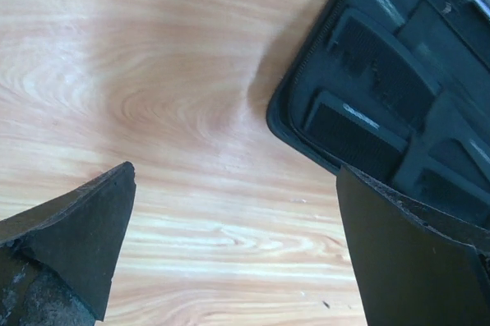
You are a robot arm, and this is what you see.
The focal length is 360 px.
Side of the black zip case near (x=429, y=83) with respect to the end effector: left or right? right
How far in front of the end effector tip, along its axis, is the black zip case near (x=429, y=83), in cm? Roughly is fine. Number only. 9
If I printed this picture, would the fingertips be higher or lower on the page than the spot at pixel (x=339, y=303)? higher
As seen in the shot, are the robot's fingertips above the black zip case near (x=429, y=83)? no
